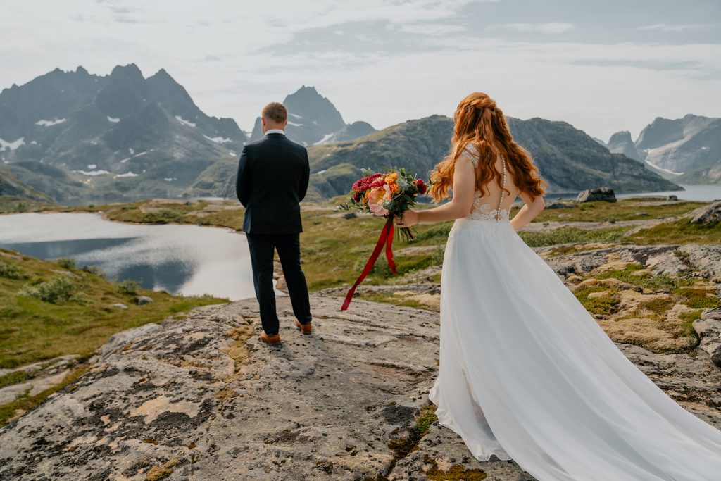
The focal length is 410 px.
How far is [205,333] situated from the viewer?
9.44 metres

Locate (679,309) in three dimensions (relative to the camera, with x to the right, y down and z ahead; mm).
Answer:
(8319, 1798, 10656)

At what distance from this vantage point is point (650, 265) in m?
14.4

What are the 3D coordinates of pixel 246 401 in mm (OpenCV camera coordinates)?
(-1877, 2646, 6711)

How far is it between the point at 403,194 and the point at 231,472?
4.78 meters

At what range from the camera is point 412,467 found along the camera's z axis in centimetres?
509

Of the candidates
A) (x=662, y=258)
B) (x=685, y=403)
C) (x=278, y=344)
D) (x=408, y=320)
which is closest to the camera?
(x=685, y=403)

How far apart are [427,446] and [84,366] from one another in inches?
490

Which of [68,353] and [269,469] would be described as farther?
[68,353]

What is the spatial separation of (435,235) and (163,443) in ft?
113

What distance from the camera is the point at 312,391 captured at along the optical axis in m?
7.02

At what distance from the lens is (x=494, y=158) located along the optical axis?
5.86 m

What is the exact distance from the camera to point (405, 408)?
253 inches

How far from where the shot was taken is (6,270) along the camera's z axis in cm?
2584

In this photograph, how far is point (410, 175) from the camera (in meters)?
7.36

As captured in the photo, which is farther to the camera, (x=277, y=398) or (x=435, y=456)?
(x=277, y=398)

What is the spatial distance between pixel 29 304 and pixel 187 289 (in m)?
19.1

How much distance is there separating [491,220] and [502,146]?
114 cm

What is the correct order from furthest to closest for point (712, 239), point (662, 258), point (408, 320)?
point (712, 239) → point (662, 258) → point (408, 320)

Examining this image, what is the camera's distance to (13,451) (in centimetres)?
576

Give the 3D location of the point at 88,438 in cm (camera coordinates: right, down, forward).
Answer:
(-395, 287, 594)

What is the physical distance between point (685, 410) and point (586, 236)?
24101 mm

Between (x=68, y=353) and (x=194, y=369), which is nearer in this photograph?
(x=194, y=369)
